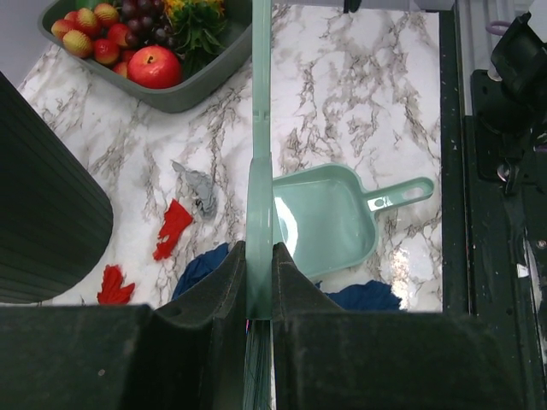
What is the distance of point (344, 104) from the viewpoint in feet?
1.68

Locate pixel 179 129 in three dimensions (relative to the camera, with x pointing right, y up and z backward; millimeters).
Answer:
(-147, 122, -512)

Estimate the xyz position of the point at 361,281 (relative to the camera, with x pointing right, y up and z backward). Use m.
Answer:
(0.101, -0.085, -0.391)

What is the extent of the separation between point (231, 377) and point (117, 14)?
610mm

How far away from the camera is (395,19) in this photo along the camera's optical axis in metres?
0.59

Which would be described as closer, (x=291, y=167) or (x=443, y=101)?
(x=291, y=167)

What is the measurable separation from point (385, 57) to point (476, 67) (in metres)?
0.14

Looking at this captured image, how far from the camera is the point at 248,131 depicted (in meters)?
0.50

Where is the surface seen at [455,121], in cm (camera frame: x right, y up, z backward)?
(26.6, 12.9, -49.1)

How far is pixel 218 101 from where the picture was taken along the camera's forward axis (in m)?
0.53

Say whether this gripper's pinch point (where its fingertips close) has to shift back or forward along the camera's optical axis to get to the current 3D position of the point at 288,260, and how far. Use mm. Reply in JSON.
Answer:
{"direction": "back", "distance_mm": 28}

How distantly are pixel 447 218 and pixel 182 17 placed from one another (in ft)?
1.61

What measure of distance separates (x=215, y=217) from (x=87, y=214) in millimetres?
150

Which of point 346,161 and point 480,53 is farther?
point 480,53

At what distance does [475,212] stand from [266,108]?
0.38 metres

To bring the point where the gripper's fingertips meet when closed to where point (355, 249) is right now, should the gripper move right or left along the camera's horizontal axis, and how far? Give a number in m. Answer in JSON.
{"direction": "right", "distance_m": 0.102}

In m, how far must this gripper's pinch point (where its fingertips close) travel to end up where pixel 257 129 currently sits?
0.05

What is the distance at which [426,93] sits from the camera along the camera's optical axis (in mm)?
511

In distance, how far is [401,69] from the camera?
1.762 ft

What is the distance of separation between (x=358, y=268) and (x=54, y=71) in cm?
62.3

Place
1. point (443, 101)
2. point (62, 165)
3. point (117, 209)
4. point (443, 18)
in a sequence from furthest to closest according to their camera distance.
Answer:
point (443, 18)
point (443, 101)
point (117, 209)
point (62, 165)

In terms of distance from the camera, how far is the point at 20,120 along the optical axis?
28.4 centimetres

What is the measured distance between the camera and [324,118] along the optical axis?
1.649 ft

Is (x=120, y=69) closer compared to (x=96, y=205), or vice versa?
(x=96, y=205)

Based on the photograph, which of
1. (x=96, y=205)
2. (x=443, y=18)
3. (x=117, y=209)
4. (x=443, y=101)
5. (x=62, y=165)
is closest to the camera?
(x=62, y=165)

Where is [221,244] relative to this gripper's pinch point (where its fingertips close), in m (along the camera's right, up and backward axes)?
(-0.060, -0.025, -0.263)

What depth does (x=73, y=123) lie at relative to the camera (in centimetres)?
53.4
